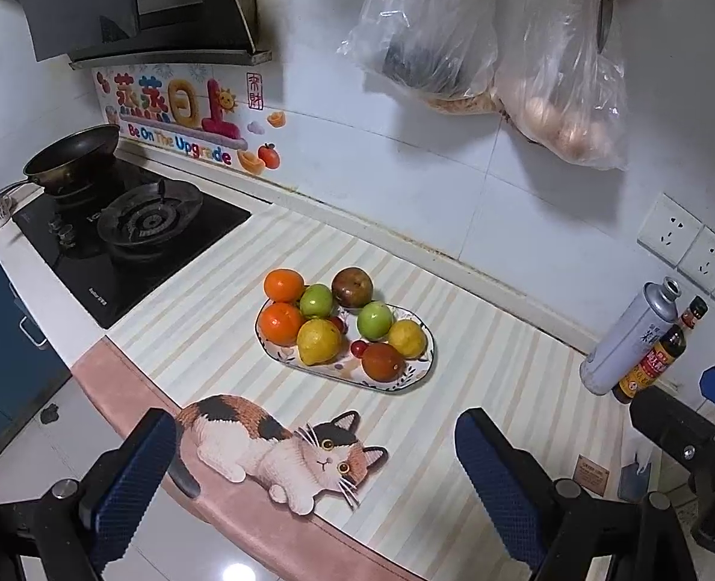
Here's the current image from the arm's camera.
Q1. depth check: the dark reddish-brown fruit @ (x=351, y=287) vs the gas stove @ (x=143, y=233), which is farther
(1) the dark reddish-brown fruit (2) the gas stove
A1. 2

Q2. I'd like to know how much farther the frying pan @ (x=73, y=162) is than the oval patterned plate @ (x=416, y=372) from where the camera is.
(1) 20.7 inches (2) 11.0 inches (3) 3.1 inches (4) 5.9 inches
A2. 4

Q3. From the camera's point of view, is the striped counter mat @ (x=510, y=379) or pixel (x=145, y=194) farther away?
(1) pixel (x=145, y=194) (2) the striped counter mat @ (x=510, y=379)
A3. 1

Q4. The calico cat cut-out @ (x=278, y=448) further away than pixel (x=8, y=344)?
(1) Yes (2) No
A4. 2

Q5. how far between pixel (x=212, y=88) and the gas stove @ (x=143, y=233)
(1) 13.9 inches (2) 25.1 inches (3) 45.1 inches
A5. 1

